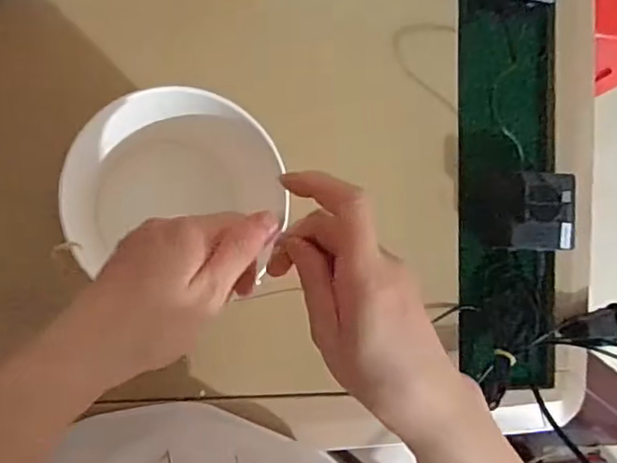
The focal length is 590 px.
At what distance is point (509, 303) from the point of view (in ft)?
2.075

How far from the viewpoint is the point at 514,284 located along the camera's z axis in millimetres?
634

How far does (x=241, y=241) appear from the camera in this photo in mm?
290

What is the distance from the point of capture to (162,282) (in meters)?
0.272

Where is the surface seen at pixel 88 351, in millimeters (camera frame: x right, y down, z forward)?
(-106, 57, 268)

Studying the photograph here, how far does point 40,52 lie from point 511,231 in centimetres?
48.2

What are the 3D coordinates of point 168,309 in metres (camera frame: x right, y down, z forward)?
(-0.067, 0.037, 0.270)

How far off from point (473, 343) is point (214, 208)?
1.014ft

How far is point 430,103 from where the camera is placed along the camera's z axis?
0.623 meters

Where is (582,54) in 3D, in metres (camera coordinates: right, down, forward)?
(0.283, -0.186, 0.673)

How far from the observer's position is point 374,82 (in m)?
0.619

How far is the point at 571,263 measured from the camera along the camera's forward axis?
666 mm

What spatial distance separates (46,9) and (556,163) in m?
0.536

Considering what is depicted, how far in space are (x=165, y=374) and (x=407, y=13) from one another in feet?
1.438

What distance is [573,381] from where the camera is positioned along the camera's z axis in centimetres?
66.9

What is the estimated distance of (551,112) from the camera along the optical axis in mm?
672

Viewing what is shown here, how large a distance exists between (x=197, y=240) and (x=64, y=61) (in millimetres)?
317

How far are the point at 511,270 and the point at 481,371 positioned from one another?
0.108m
